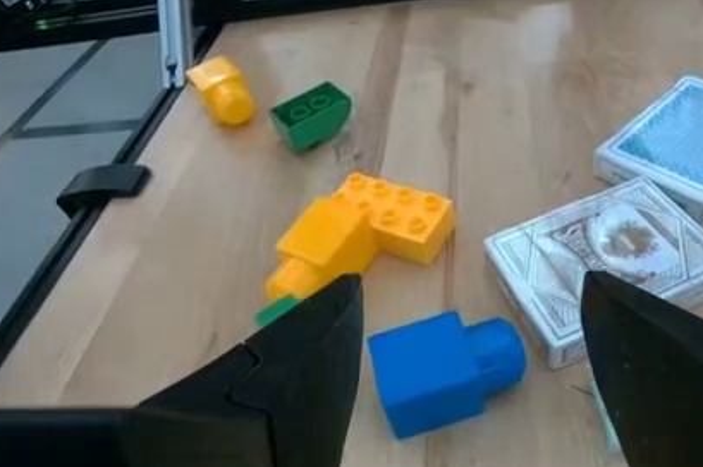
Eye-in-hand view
> If the green brick near <308, 117> slid steadily rightward across the picture while the blue brick near <446, 364> stayed put, would their side-to-side gap shrink at first?
Yes.
> Suppose the green brick near <308, 117> and the blue brick near <446, 364> were shifted, keeping their distances from the camera, so it looked straight through both. Which would be at the back, the green brick near <308, 117> or the blue brick near <446, 364>?
The green brick.
> In this frame rotated by 180 degrees, is the blue brick near <446, 364> to the left or right of the green brick near <308, 117>?
Left.
